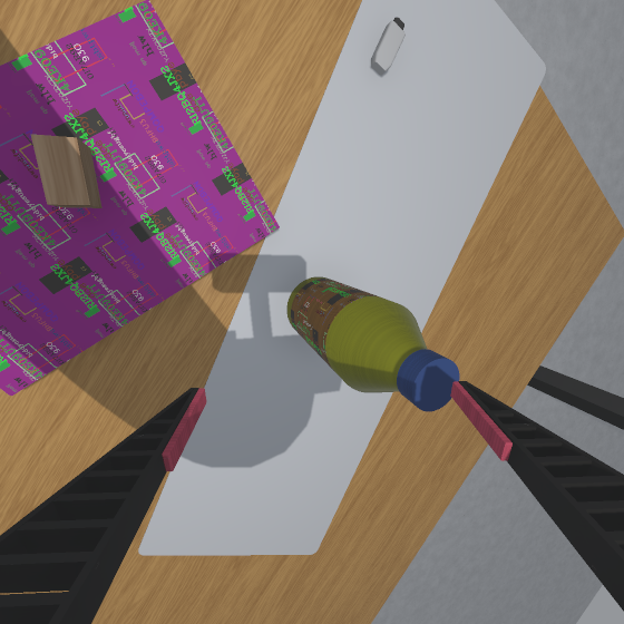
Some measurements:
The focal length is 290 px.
**Question:** Pixel <148, 333> and pixel <524, 356>: which is further from the camera?
**Answer:** Pixel <524, 356>.

**Question:** When you look at this picture and think about how far things are from the camera, which would you say is nearer, the plug at <388, 46> or the block at <67, 172>?
**Answer:** The block.

**Question:** Which sits closer to the camera, the book at <144, 188> or the bottle at <370, 342>, in this frame?
**Answer:** The bottle.

**Question:** From the viewpoint of this shot, is pixel <295, 256> under 20 cm away? (yes/no)
**Answer:** No.

**Question:** Pixel <289, 168> vs pixel <509, 215>, which is nearer the lens?
**Answer:** Pixel <289, 168>.

